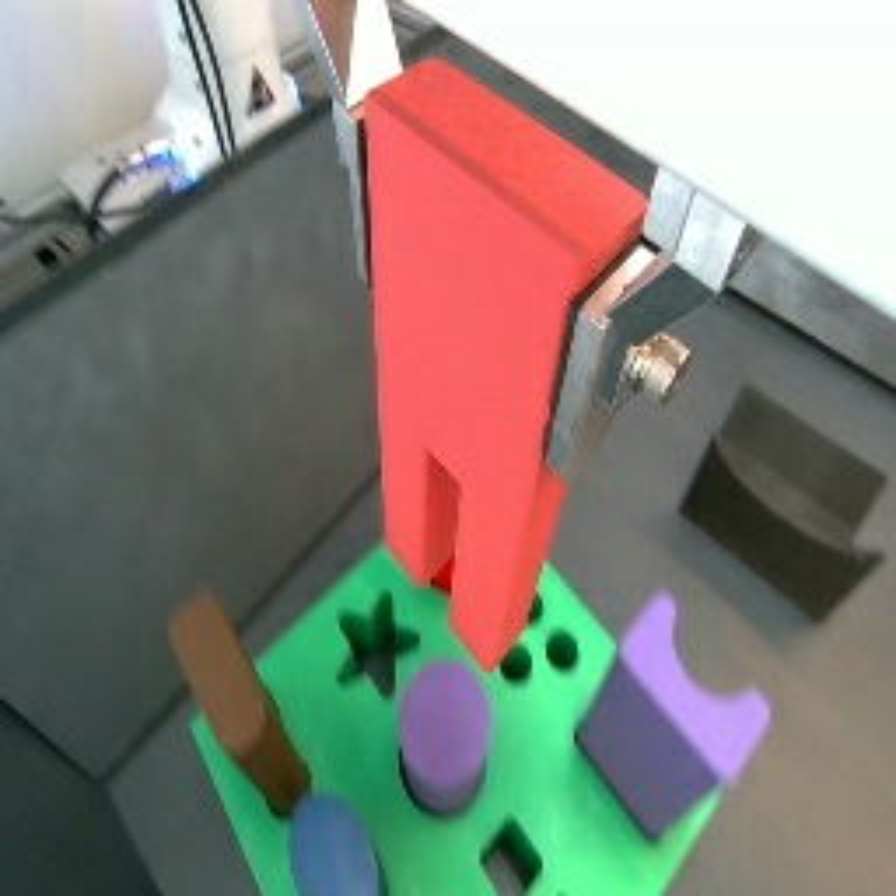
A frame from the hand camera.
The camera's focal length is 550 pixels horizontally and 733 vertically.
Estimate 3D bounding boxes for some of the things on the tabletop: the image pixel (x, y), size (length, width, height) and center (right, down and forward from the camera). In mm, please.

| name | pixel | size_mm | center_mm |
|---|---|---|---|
| dark gray curved block | [771, 488] | [119, 112, 63] | [272, 23, 440] |

